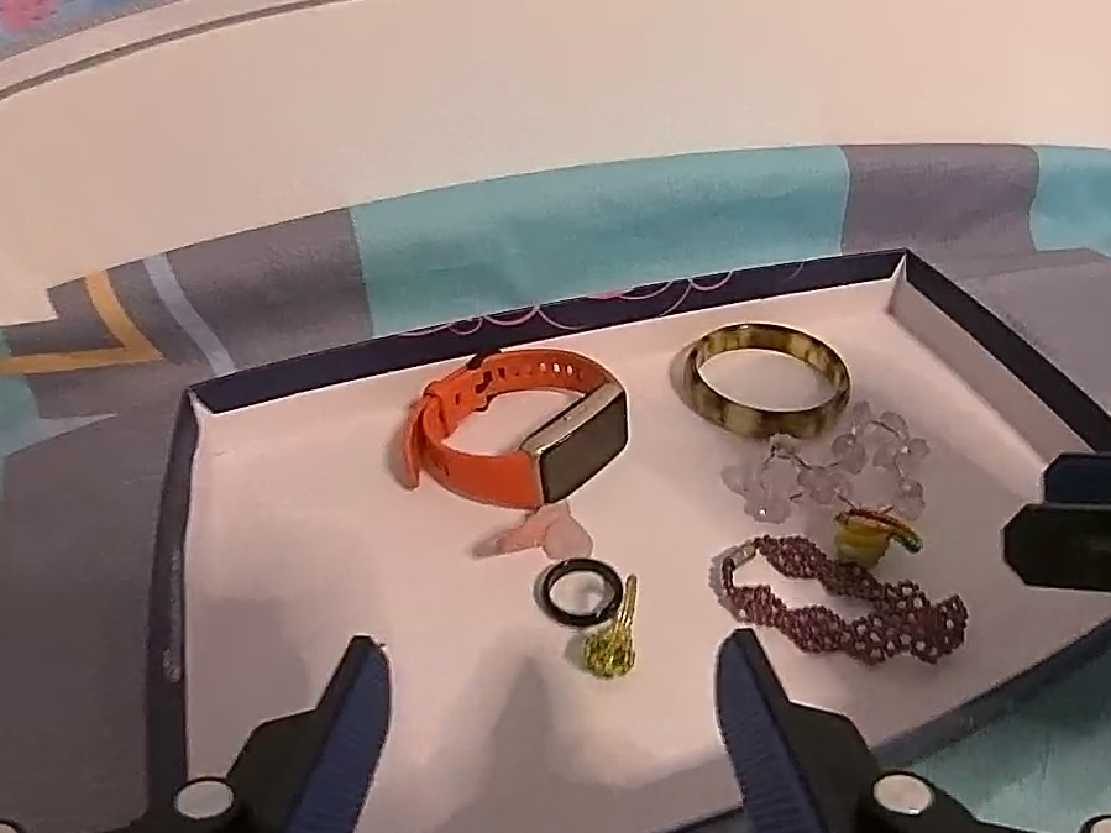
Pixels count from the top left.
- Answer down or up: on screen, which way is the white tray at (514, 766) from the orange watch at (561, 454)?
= down
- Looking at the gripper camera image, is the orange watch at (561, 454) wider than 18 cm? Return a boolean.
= False
